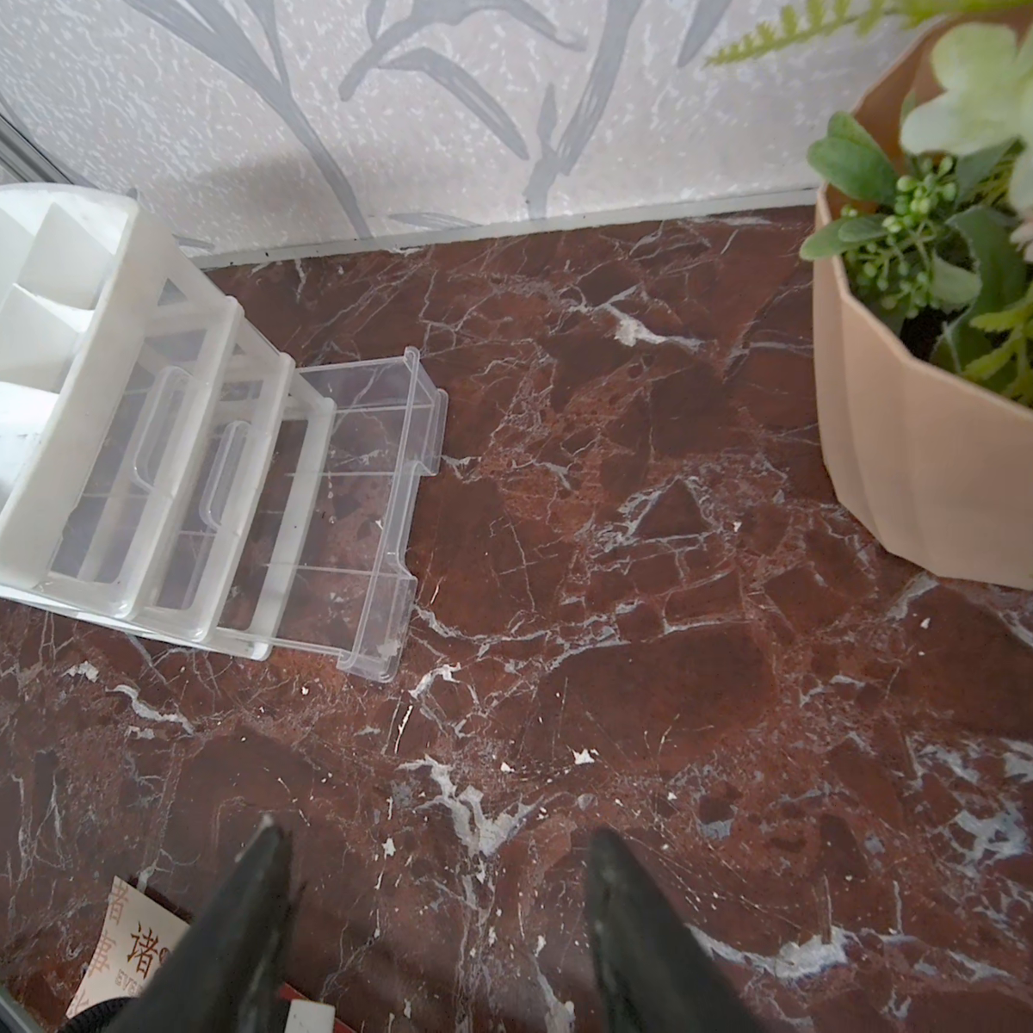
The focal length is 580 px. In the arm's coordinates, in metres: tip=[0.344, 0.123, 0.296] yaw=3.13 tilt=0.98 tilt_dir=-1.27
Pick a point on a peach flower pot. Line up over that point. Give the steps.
Peach flower pot: at (941, 457)
Going straight down, the gripper lands at: (648, 831)
Offset right in the picture ≈ 0.136 m
Offset up in the picture ≈ 0.116 m
Picture right, in the arm's axes = (cos(yaw), sin(yaw)) = (cos(3.13), sin(3.13)) = (-1.000, 0.012)
Picture up, in the arm's axes = (-sin(yaw), cos(yaw)) = (-0.012, -1.000)
Move = offset right × picture right + offset up × picture up = 0.136 × (-1.000, 0.012) + 0.116 × (-0.012, -1.000) = (-0.137, -0.114) m
Goal = tip + move = (0.344, 0.123) + (-0.137, -0.114) = (0.207, 0.009) m
Length of the move = √((-0.137)² + (-0.114)²) = 0.178 m
Lined up before moving (within 0.02 m)? 0.178 ≥ 0.02, so no
